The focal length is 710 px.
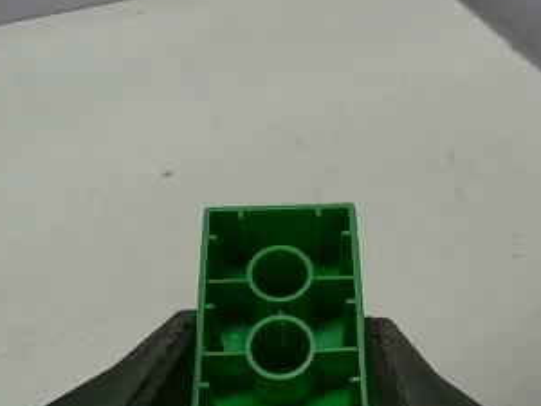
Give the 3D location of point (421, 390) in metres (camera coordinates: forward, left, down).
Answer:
(0.097, -0.021, 0.026)

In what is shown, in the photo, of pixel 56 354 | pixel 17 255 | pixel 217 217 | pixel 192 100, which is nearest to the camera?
pixel 217 217

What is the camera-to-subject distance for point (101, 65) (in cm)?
61.2

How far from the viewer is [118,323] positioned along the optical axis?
1.463 feet

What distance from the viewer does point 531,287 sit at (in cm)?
50.2

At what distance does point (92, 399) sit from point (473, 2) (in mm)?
814

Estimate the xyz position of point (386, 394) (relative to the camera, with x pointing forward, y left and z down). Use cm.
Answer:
(10.4, -1.8, 2.9)

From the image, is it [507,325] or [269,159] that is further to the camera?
[269,159]

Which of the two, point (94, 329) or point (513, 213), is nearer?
point (94, 329)

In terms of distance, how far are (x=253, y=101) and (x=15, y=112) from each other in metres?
0.19

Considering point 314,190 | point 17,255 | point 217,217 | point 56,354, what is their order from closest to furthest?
point 217,217, point 56,354, point 17,255, point 314,190

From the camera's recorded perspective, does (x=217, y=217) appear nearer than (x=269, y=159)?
Yes

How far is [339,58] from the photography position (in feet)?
2.17

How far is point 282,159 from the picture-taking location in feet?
1.84

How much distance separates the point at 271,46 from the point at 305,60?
0.116 feet

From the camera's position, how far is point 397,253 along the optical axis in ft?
1.67

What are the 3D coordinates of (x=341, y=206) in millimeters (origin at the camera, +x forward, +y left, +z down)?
(149, -15, 1)

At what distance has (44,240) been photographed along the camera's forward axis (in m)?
0.48

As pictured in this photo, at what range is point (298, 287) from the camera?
149mm

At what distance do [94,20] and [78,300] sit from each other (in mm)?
303

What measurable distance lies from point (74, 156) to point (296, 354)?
0.43 metres

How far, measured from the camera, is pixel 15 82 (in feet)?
1.92

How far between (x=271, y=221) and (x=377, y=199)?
0.40 metres
